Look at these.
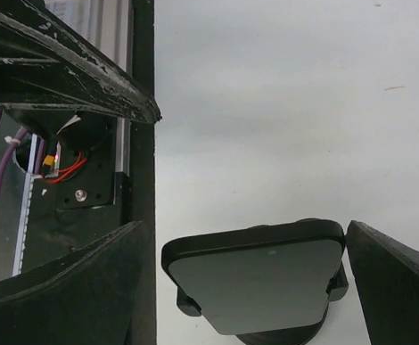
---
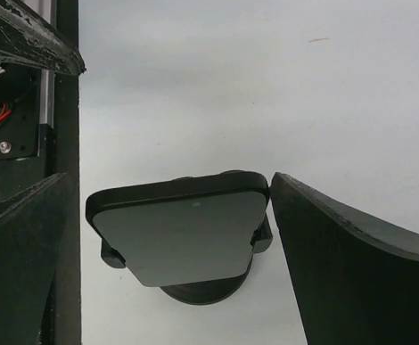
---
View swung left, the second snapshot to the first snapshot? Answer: yes
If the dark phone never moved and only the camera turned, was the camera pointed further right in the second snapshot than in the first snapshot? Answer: yes
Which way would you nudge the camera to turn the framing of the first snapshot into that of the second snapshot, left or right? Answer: right
